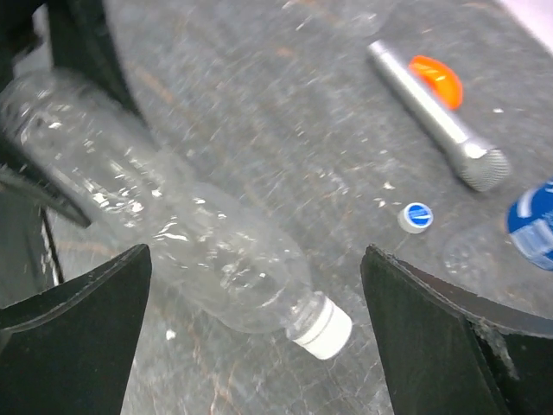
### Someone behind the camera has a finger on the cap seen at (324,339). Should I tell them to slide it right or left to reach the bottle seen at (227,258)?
left

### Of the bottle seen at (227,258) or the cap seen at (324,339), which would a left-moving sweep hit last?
the bottle

